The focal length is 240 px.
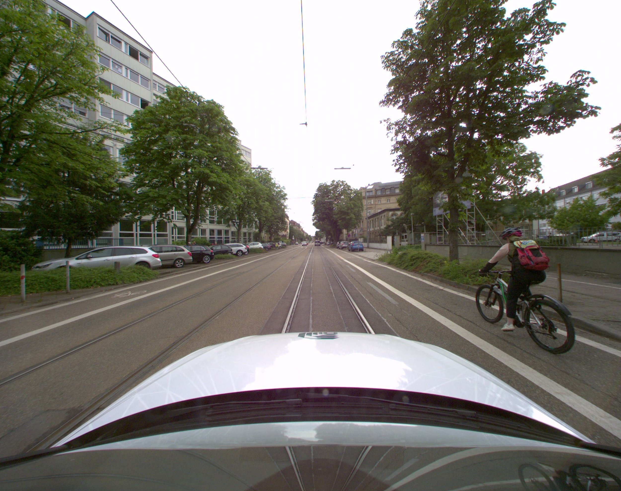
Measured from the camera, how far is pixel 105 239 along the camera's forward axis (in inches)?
872

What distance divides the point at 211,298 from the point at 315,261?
11.5 metres

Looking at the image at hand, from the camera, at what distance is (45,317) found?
5485mm

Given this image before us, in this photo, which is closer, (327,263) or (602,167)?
(327,263)

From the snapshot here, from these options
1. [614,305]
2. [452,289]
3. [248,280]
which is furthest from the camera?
[248,280]

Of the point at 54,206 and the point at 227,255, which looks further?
the point at 227,255

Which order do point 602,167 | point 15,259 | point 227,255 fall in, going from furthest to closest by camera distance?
point 602,167 > point 227,255 > point 15,259

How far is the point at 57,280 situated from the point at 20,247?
24.4 ft

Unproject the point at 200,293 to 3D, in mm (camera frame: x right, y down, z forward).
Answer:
(-3337, 1439, 7502)

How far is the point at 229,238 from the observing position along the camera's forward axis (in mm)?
48867

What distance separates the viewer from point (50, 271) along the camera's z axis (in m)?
9.00

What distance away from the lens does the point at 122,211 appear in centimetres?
1588

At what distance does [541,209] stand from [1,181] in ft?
136

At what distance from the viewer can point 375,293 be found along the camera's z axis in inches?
275

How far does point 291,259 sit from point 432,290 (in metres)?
14.6

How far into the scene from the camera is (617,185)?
1136 inches

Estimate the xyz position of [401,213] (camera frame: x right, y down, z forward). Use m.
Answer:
(19.56, -6.76, 50.82)

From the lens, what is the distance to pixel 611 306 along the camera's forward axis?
5049 mm

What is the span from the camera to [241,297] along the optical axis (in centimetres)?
671

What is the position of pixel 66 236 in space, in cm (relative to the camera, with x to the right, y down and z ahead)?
(-1394, -54, 1407)

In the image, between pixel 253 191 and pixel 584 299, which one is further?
pixel 253 191

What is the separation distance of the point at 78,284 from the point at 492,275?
40.4ft

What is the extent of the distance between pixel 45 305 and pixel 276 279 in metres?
6.66
